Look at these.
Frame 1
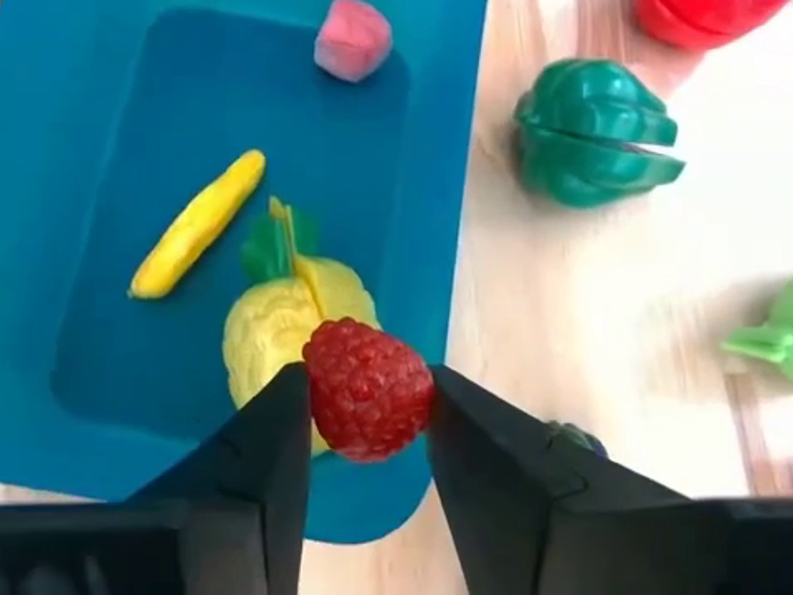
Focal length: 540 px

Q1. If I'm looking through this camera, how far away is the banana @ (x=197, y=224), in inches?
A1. 7.1 inches

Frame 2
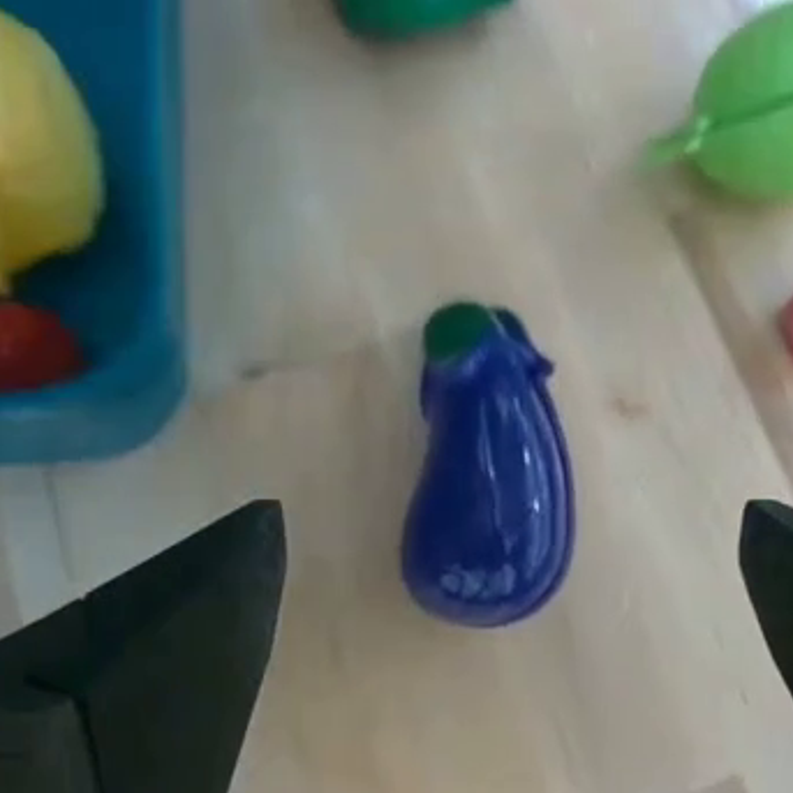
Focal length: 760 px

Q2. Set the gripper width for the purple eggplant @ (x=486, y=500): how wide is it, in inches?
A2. 1.2 inches

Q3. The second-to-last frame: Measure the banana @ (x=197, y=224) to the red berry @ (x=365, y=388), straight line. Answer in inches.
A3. 4.2 inches

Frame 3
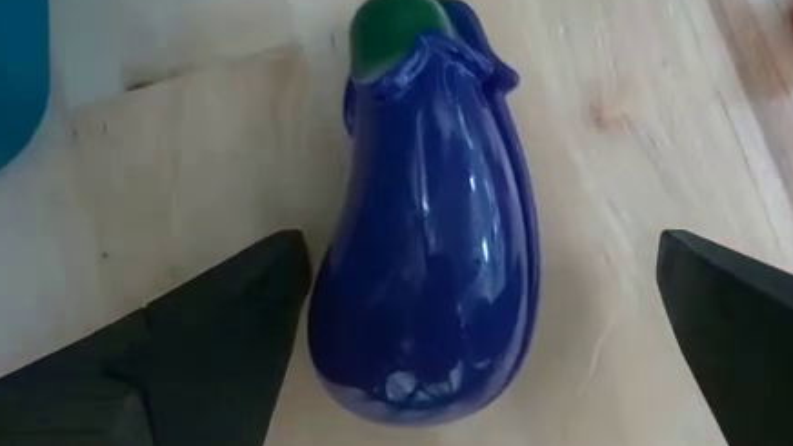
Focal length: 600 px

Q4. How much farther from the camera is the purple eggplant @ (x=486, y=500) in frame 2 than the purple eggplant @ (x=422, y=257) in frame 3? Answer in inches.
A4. 2.5 inches

